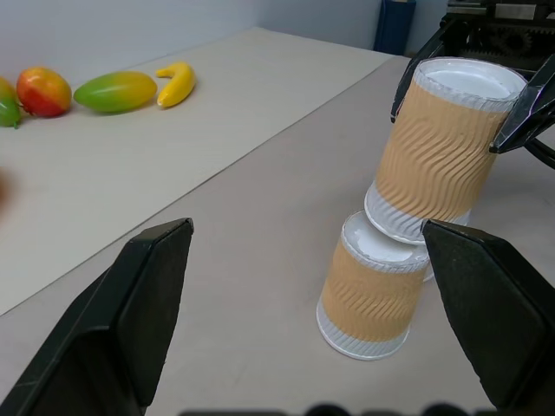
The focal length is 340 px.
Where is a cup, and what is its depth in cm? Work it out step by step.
Position in the image: (436, 164)
Edges: (402, 241), (477, 61)
Apparent size = √((477 − 402)² + (241 − 61)²) = 195 px
True size ≈ 9.8 cm
Depth = focal length × true size / apparent size = 340 × 9.8 / 195 = 17.1 cm
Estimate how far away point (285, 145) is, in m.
0.441
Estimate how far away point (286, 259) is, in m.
0.293
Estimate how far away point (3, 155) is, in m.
0.428
